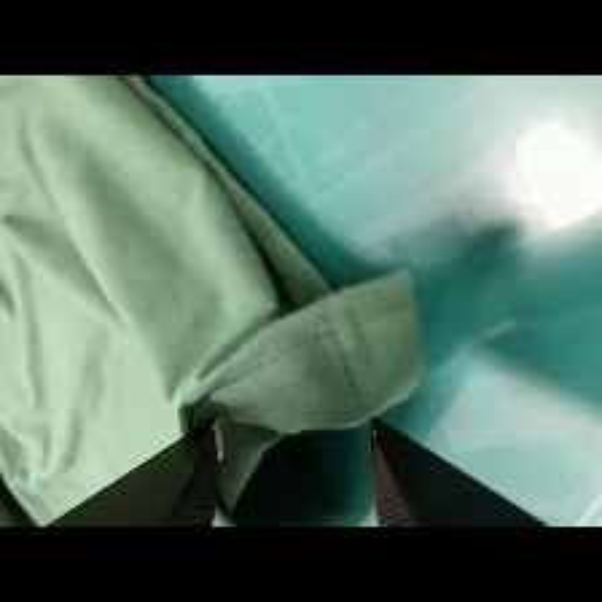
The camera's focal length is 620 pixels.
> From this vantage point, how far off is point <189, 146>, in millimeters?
about 203 millimeters
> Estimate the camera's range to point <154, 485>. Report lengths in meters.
about 0.146 meters
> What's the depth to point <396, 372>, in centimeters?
about 17.8 centimeters
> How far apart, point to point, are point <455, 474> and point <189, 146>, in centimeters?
about 13.1 centimeters
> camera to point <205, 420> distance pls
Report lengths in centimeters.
about 18.6 centimeters
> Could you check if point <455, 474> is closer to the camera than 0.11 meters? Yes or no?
no
